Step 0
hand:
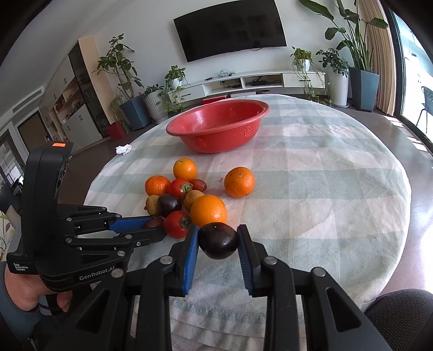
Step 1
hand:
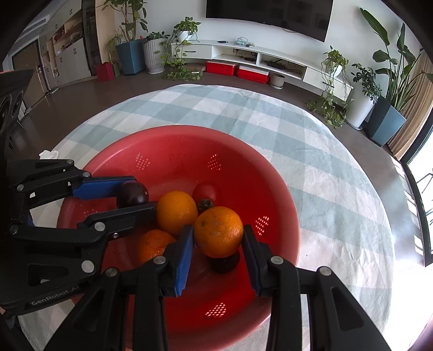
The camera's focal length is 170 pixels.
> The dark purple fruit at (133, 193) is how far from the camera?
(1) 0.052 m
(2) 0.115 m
2
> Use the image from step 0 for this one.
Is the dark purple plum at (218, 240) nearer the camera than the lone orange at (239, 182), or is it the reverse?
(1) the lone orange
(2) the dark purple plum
2
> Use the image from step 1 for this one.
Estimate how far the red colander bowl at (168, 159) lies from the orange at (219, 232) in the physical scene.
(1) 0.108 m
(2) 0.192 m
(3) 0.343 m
1
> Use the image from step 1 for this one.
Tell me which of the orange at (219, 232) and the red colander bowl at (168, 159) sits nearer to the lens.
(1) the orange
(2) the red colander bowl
1
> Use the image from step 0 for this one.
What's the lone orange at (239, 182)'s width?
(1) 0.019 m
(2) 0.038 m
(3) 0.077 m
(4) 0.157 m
2
